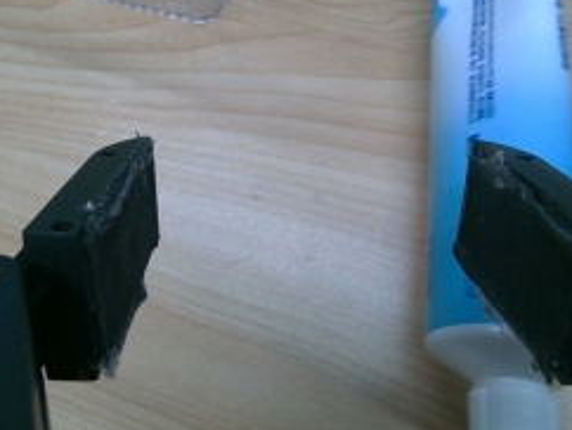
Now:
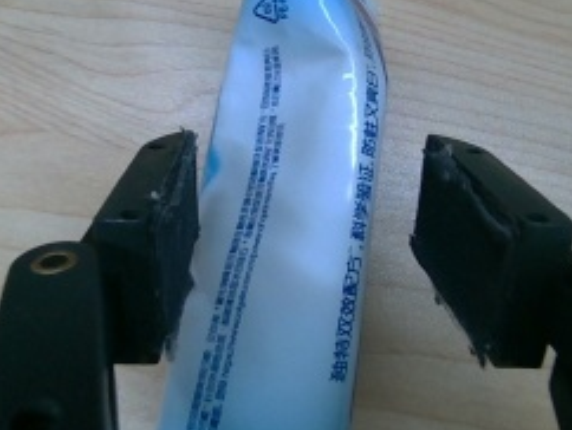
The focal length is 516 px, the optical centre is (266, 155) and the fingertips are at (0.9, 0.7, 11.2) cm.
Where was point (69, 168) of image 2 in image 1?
[320, 53]
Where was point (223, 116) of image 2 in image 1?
out of view
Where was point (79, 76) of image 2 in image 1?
[318, 8]
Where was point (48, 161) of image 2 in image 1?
[305, 50]
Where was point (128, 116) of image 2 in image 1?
[357, 26]
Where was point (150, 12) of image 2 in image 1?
out of view
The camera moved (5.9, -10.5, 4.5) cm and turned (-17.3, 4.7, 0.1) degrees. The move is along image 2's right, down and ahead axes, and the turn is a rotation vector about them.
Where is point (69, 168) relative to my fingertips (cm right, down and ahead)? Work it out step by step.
Same point in image 1: (320, 53)
Lens distortion: small
Without the rotation = (320, 53) rotated by (17.3, -4.7, -0.1) degrees = (281, -124)
Parallax in y = -124 - 168 = -292 px
Pixels from centre = -124 - 155 = -279 px
Depth = (focal length * move down - pixels from centre * move ahead) / parallax = (516 * (-10.5) - (-279) * 4.5) / (-292) = (-5418 - (-1255.5)) / (-292) = -4162.5 / (-292) = 14.3 cm
Right of the camera = (x - centre x) * depth / focal length = (69 - 266) * 14.3 / 516 = -5.5 cm
Down from the camera = (y - centre y) * depth / focal length = (168 - 155) * 14.3 / 516 = 0.4 cm
Offset = (right, down, depth) - fingertips = (-5.5, 0.4, 14.3) - (0.9, 0.7, 11.2) = (-6.4, -0.3, 3.1) cm
Between the fingers? no
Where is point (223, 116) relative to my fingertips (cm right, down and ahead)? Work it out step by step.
Same point in image 1: out of view, so can't triangulate
Depth by eye: about 11.8 cm
Right of the camera = (x - centre x) * depth / focal length = (223 - 266) * 11.8 / 516 = -1.0 cm
Down from the camera = (y - centre y) * depth / focal length = (116 - 155) * 11.8 / 516 = -0.9 cm
Offset = (right, down, depth) - fingertips = (-1.0, -0.9, 11.8) - (0.9, 0.7, 11.2) = (-1.9, -1.6, 0.6) cm
Between the fingers? maybe
